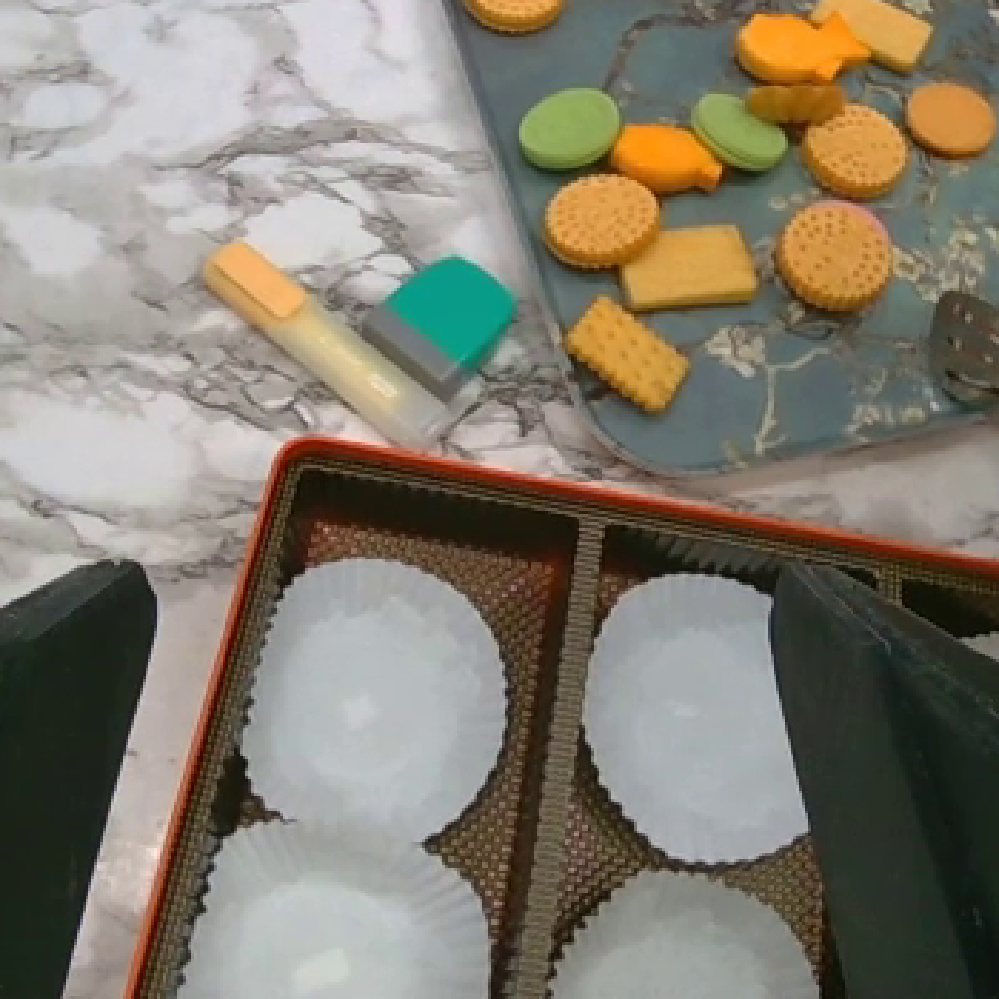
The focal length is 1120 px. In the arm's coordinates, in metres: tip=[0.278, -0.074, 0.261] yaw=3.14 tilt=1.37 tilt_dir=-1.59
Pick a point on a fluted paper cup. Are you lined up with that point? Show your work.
Fluted paper cup: at (375, 723)
Spot straight below the gripper: (406, 855)
Offset right in the picture ≈ -0.012 m
Offset up in the picture ≈ 0.043 m
Picture right, in the arm's axes = (cos(yaw), sin(yaw)) = (cos(3.14), sin(3.14)) = (-1.000, 0.002)
Picture up, in the arm's axes = (-sin(yaw), cos(yaw)) = (-0.002, -1.000)
Move = offset right * picture right + offset up * picture up = -0.012 * (-1.000, 0.002) + 0.043 * (-0.002, -1.000) = (0.012, -0.043) m
Target = tip + move = (0.278, -0.074) + (0.012, -0.043) = (0.290, -0.117) m
Distance to move = sqrt(0.012^2 + (-0.043)^2) = 0.045 m
Lined up (within 0.02 m)? 0.045 >= 0.02, so no
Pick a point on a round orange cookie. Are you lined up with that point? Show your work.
Round orange cookie: at (603, 215)
Spot straight below the gripper: (406, 855)
Offset right in the picture ≈ 0.070 m
Offset up in the picture ≈ 0.252 m
Picture right, in the arm's axes = (cos(yaw), sin(yaw)) = (cos(3.14), sin(3.14)) = (-1.000, 0.002)
Picture up, in the arm's axes = (-sin(yaw), cos(yaw)) = (-0.002, -1.000)
Move = offset right * picture right + offset up * picture up = 0.070 * (-1.000, 0.002) + 0.252 * (-0.002, -1.000) = (-0.071, -0.252) m
Target = tip + move = (0.278, -0.074) + (-0.071, -0.252) = (0.207, -0.326) m
Distance to move = sqrt((-0.071)^2 + (-0.252)^2) = 0.262 m
Lined up (within 0.02 m)? 0.262 >= 0.02, so no
